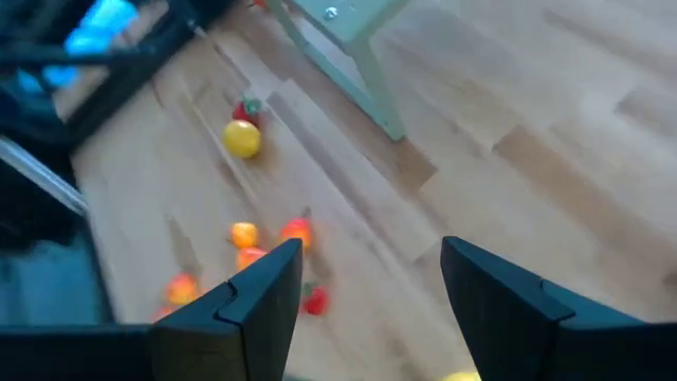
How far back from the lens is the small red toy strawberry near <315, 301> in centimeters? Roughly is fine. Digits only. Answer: 32
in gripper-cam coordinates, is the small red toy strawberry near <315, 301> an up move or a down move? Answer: down
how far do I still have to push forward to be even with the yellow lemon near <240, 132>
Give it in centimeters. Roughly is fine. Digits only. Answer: 30
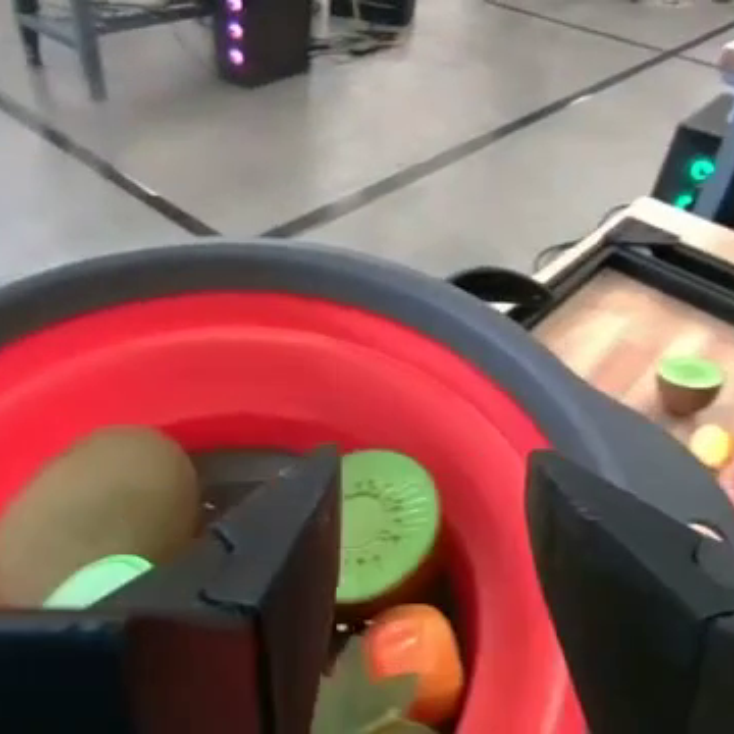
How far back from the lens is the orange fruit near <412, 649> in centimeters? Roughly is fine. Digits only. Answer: 16
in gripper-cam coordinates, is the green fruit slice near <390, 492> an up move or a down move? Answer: down
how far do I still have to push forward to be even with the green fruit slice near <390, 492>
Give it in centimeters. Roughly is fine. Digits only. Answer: 8
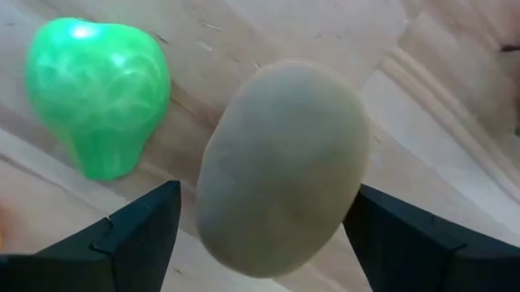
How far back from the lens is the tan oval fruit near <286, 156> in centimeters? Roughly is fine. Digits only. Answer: 8
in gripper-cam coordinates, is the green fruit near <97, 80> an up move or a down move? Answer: up
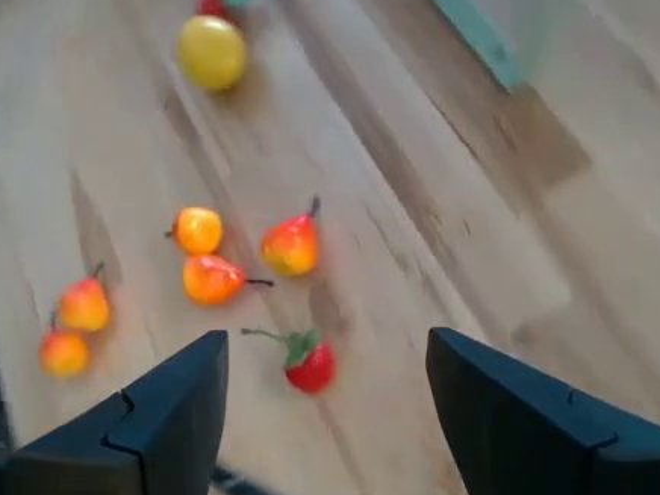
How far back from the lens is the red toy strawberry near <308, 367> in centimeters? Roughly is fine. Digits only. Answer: 25
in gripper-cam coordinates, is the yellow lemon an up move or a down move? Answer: up
